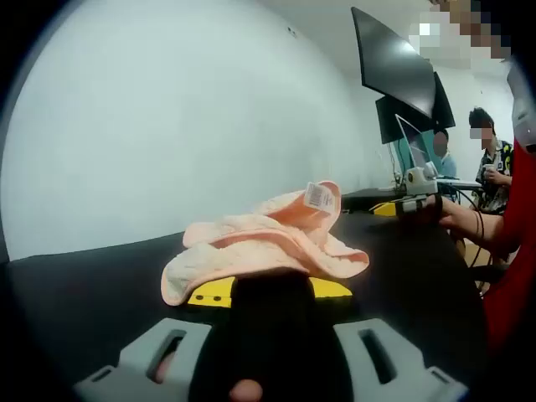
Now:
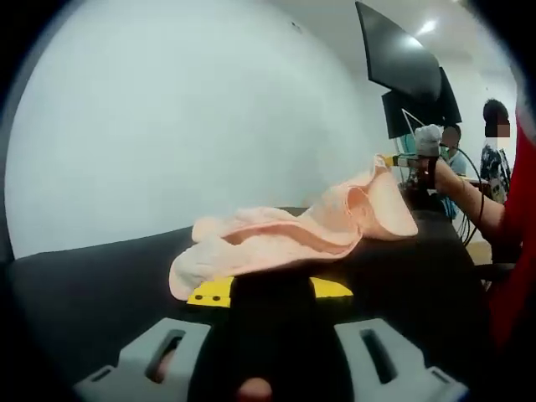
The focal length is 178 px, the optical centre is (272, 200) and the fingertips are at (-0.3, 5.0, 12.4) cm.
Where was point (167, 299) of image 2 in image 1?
[159, 303]
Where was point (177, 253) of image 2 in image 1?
[168, 258]
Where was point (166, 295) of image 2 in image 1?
[158, 299]
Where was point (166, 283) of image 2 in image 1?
[158, 287]
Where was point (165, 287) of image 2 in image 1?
[157, 291]
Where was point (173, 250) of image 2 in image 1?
[165, 255]
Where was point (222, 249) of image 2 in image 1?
[212, 256]
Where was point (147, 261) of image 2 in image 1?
[141, 266]
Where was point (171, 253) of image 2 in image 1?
[163, 258]
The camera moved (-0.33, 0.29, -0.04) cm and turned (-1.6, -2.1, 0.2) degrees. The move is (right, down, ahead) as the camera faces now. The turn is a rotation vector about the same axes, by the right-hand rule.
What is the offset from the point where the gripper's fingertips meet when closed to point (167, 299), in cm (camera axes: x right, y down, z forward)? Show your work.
Match in image 1: (159, 303)
Lens distortion: too large to triangulate
Depth ≈ 14.4 cm
Right of the camera ≈ -11.3 cm
Down from the camera ≈ 10.6 cm
Offset = (right, down, depth) - fingertips = (-11.3, 10.6, 14.4) - (-0.3, 5.0, 12.4) = (-11.0, 5.6, 2.0) cm
Between the fingers? no
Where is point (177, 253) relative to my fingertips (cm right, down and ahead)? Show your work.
Match in image 1: (168, 258)
Lens distortion: too large to triangulate
Depth ≈ 28.9 cm
Right of the camera ≈ -17.9 cm
Down from the camera ≈ 9.8 cm
Offset = (right, down, depth) - fingertips = (-17.9, 9.8, 28.9) - (-0.3, 5.0, 12.4) = (-17.6, 4.8, 16.5) cm
Between the fingers? no
